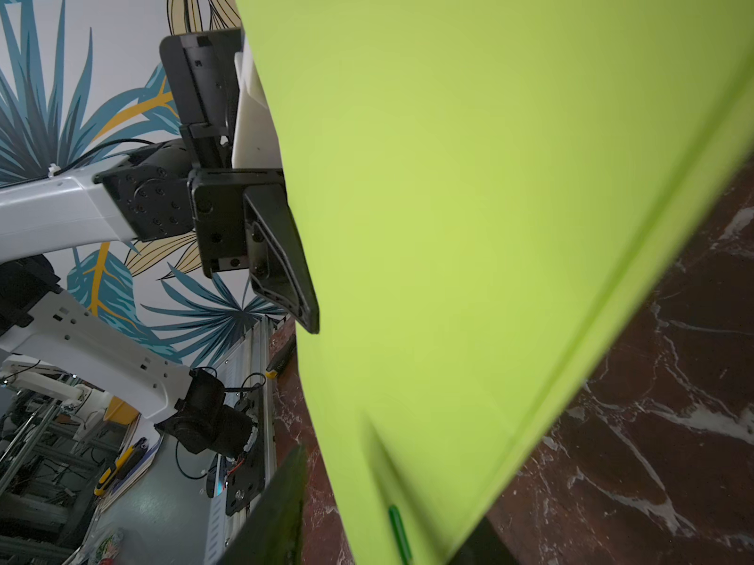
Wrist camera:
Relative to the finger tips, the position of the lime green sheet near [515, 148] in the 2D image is higher.
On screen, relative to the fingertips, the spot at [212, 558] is lower.
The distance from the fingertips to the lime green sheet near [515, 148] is 3.5 inches.
